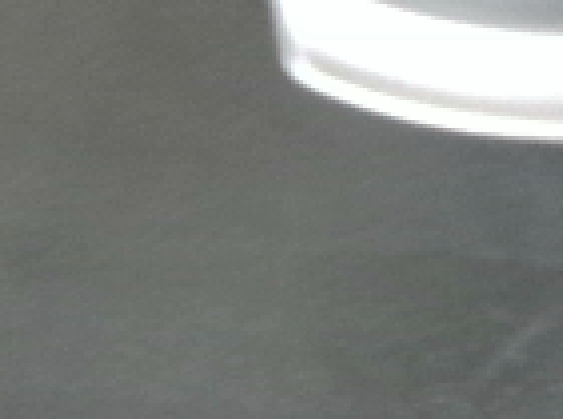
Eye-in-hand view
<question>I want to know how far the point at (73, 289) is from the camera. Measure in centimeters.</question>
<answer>36.7</answer>
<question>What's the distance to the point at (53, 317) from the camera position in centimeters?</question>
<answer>36.1</answer>
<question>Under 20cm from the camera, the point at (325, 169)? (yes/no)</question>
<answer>No.</answer>
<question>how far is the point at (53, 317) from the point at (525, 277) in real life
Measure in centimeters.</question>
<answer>13.8</answer>
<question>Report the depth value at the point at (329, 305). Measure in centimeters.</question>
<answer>35.1</answer>
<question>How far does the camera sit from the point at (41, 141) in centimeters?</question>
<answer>39.9</answer>
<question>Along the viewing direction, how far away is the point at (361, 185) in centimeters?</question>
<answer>37.4</answer>
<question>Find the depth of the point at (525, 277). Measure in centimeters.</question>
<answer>34.8</answer>
